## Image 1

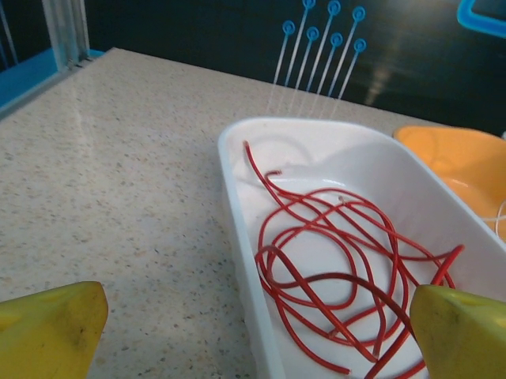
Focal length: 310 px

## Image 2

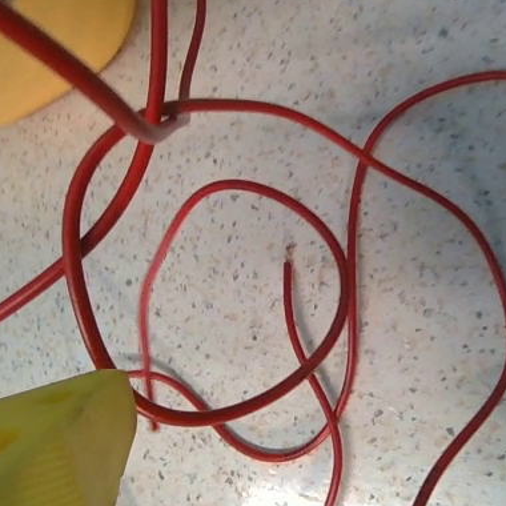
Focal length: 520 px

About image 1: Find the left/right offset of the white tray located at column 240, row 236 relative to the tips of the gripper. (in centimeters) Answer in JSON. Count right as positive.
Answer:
{"right_cm": -0.9}
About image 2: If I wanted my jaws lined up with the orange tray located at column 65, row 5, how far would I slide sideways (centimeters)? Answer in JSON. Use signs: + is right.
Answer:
{"right_cm": -12.1}
